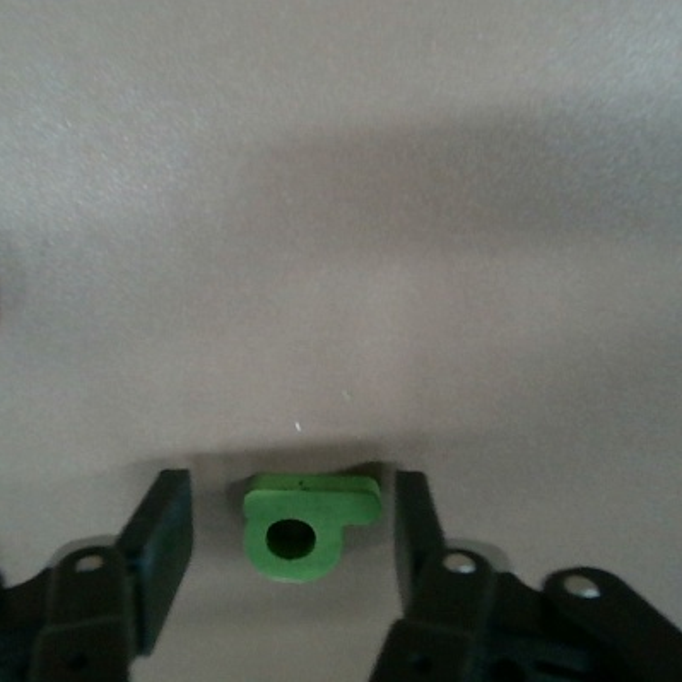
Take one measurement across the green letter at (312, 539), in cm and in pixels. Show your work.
Real span ≈ 2.5 cm
Opposite edges: (311, 474), (313, 580)
Apparent span = √((313 - 311)² + (580 - 474)²) = 106 px
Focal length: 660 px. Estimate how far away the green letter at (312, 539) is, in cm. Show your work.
Depth = focal length · real span / apparent span = 660 · 2.5 / 106 = 15.6 cm
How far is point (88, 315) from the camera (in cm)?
15.7
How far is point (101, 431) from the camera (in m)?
0.16
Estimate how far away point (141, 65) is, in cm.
14.8
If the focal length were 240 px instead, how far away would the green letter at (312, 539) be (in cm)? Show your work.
Depth = focal length · real span / apparent span = 240 · 2.5 / 106 = 5.7 cm
